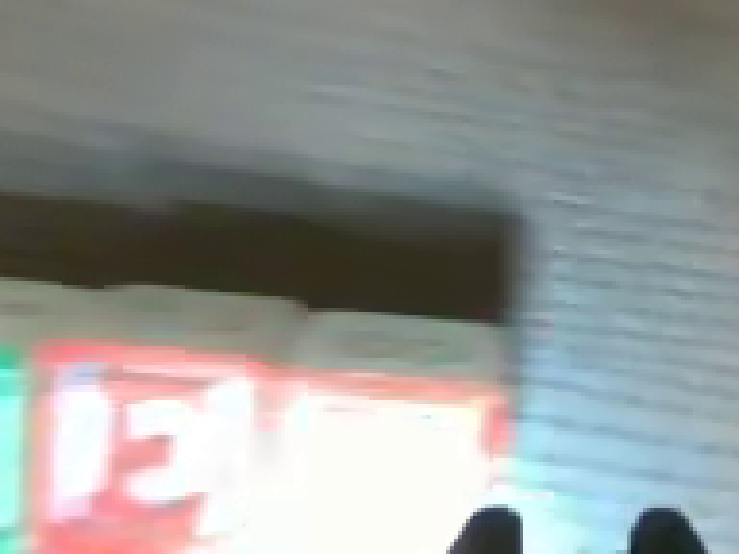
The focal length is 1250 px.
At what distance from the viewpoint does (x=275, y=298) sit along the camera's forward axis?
0.197 m

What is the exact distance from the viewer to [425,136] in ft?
0.619

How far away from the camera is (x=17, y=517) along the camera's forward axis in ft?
0.580

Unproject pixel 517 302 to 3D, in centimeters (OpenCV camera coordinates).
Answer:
(2.3, 0.4, 19.3)

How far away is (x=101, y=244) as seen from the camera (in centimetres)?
19.9

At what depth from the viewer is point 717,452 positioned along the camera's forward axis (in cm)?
19.5

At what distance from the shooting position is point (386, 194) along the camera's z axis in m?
0.192

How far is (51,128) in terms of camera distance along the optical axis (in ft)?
0.640

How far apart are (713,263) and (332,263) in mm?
58

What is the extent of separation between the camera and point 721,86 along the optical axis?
182mm

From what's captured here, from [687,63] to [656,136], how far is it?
0.012m

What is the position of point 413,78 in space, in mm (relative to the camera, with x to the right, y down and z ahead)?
(7, -30, 187)

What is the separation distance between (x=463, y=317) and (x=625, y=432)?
0.103ft

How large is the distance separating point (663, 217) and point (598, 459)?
4.0 centimetres

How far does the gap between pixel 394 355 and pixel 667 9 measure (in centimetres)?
6.5

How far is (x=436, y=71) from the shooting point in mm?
186

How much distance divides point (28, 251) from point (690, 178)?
10.1 cm

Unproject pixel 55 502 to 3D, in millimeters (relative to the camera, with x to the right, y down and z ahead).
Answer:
(-40, 29, 176)
